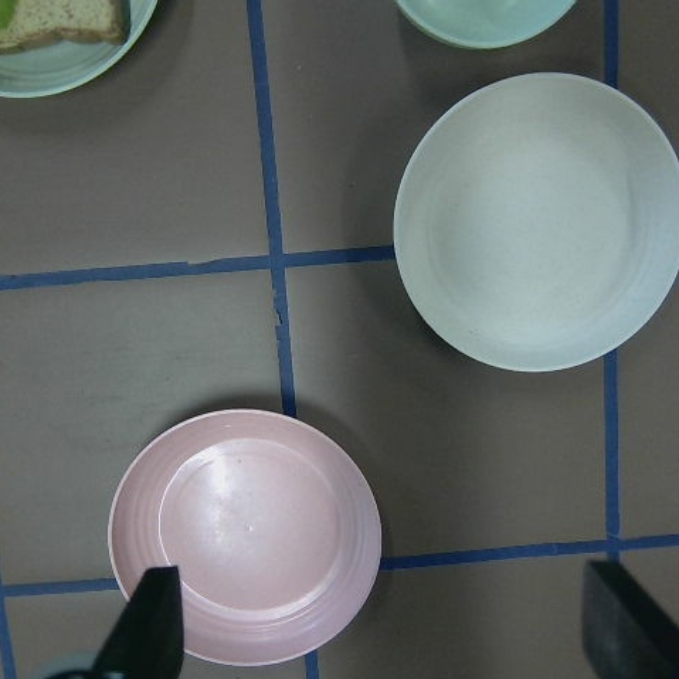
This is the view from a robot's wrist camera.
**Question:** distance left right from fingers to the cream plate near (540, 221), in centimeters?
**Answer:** right: 13.8

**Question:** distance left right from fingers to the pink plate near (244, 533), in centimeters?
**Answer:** left: 7.9

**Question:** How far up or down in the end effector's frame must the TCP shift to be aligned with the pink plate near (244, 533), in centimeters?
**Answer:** down: 13.0

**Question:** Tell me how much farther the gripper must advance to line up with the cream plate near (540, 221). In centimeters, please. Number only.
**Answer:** 32.7

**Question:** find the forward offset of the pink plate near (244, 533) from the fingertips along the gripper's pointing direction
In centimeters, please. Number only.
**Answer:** 33.9

